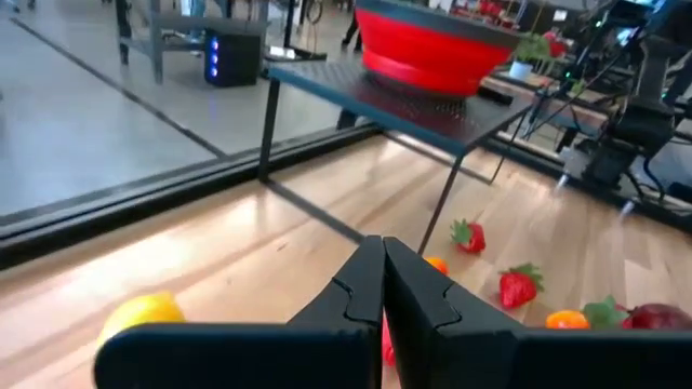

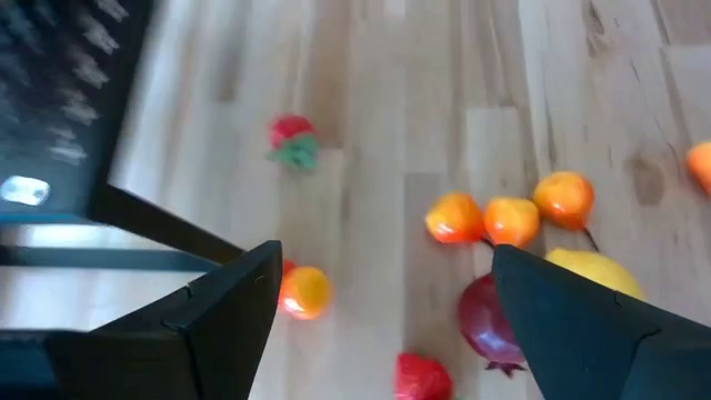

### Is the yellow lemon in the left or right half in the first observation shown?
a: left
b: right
a

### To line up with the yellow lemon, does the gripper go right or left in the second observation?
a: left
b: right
b

